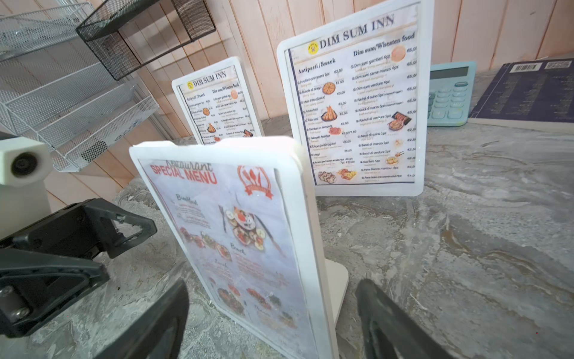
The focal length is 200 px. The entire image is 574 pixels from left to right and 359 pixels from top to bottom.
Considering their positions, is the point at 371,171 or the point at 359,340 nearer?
the point at 359,340

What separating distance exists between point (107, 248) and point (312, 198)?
265mm

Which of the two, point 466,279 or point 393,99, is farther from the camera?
point 393,99

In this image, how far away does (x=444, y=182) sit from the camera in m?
0.282

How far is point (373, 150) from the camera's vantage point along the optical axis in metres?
0.285

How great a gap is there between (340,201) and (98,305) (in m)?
0.462

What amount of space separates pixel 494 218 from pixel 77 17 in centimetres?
97.2

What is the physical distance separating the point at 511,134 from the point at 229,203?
418mm

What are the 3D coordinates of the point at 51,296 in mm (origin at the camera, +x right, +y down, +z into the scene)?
(-184, 92, 164)

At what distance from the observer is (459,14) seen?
40.5 cm

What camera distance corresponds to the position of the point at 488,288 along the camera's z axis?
0.192 metres

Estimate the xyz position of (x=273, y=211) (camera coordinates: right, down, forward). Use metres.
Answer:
(-0.001, 0.017, 0.110)

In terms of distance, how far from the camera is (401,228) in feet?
0.854

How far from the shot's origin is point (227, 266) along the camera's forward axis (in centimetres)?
18.0

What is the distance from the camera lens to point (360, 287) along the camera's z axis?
0.093 m

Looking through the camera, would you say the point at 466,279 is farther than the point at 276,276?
Yes

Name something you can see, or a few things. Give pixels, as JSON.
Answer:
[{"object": "dark booklet", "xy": [528, 89]}]

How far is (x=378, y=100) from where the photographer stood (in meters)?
0.256
